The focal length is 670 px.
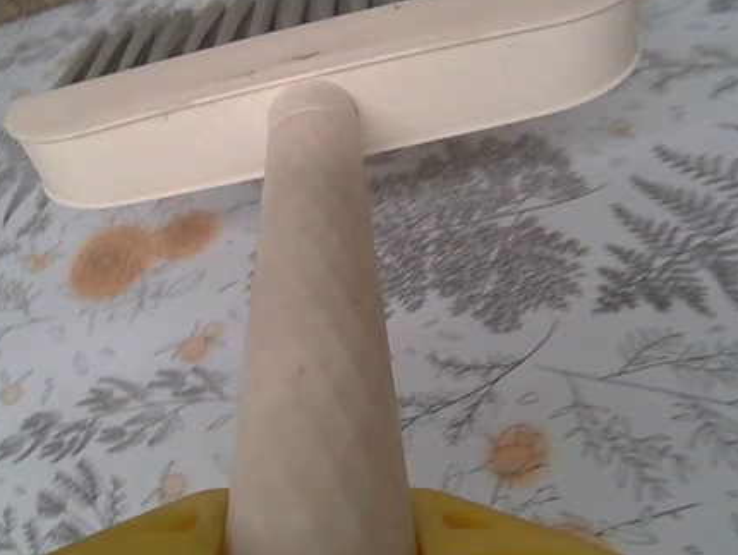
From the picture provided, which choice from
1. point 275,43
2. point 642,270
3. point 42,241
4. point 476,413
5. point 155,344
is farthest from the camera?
point 42,241

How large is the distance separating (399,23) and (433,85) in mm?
17

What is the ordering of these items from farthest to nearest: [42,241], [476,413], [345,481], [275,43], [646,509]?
[42,241] → [476,413] → [646,509] → [275,43] → [345,481]

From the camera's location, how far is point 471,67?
0.145m

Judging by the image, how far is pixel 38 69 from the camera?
446mm

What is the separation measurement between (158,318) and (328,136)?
0.199 metres

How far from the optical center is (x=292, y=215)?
11.1 centimetres

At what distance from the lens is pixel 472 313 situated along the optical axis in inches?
10.76

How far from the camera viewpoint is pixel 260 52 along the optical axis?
152 millimetres

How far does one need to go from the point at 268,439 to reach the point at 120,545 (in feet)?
0.069

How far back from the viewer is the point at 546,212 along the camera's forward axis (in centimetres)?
29.5

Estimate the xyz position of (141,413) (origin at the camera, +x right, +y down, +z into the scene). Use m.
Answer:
(-0.096, 0.057, 0.275)

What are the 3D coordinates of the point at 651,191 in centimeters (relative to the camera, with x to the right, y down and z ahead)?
(11.8, -3.6, 29.1)

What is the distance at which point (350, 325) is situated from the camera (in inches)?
3.73

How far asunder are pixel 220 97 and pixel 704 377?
0.192 m

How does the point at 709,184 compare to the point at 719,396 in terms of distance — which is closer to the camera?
the point at 719,396

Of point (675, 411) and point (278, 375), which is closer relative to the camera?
point (278, 375)

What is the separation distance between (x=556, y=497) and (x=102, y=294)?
22.1 cm

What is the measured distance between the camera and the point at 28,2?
0.524 m

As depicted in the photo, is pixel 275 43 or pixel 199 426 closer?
pixel 275 43

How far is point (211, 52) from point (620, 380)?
180 millimetres

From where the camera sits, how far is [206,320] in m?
0.296

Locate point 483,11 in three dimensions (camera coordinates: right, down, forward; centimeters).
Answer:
(2.4, -5.8, 14.6)
